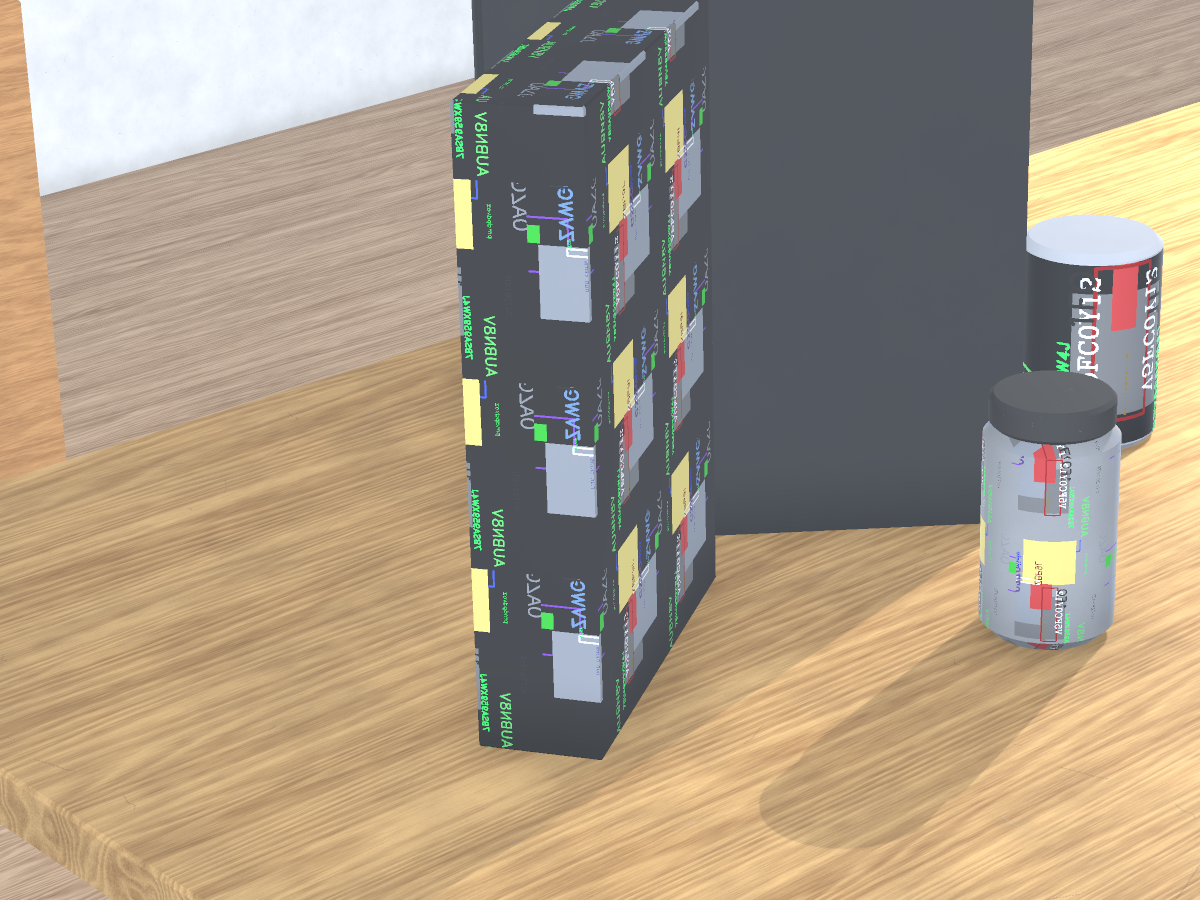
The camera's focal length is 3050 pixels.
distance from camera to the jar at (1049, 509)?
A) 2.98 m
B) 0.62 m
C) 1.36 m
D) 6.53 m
C

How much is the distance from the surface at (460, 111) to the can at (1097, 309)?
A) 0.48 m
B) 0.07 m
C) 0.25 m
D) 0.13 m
A

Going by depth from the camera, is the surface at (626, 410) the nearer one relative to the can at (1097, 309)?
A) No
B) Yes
B

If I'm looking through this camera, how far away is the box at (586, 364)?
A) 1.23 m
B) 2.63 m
A

